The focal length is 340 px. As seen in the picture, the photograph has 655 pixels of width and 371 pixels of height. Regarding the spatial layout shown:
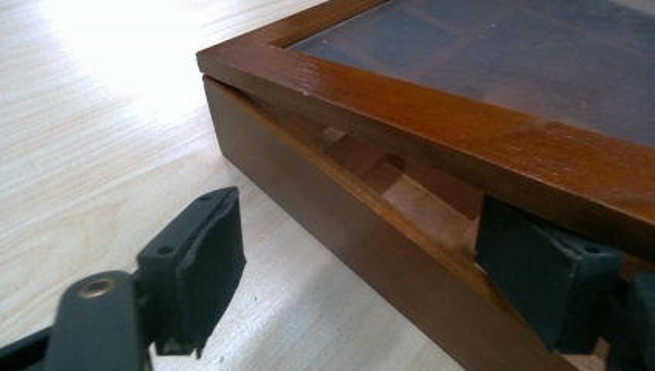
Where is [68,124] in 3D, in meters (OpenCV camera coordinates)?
(-0.153, -0.036, 0.196)

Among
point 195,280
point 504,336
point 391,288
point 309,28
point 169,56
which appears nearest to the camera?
point 195,280

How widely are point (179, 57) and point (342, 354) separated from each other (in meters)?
0.226

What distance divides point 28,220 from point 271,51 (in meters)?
0.141

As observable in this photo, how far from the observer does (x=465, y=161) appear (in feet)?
0.241

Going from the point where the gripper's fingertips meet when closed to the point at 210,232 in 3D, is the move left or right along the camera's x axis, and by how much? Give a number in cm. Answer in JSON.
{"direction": "left", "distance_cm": 3.5}

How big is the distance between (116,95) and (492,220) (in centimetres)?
23.1

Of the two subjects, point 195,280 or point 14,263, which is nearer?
point 195,280

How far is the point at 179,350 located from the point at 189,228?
2.4 centimetres

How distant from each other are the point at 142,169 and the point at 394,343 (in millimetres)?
154

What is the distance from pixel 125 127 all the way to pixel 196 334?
0.567 feet

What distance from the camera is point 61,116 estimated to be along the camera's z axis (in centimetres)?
20.0

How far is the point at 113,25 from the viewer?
0.264m

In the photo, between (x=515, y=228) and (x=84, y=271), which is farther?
(x=84, y=271)

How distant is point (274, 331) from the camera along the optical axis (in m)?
0.136

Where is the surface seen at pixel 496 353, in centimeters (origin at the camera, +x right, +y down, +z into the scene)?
(5.5, 5.4, 10.8)

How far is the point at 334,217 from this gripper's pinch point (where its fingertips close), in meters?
0.023

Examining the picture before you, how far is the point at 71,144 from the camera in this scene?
0.615ft

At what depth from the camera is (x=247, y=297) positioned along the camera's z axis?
5.66 inches

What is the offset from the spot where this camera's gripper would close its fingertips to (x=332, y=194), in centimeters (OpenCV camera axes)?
(-0.8, -0.4, 1.2)

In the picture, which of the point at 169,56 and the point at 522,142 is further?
the point at 169,56

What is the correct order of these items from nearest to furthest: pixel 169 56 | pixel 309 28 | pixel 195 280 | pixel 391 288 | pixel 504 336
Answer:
pixel 195 280 < pixel 504 336 < pixel 391 288 < pixel 309 28 < pixel 169 56

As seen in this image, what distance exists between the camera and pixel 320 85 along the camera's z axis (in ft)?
0.341

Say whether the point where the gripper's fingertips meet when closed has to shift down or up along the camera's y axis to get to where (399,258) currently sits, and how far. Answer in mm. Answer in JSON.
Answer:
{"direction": "down", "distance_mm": 18}

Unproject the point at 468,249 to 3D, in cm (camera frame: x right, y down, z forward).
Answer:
(4.2, 1.9, 9.9)

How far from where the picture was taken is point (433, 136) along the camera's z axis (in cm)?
7.8

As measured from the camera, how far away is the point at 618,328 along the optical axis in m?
0.053
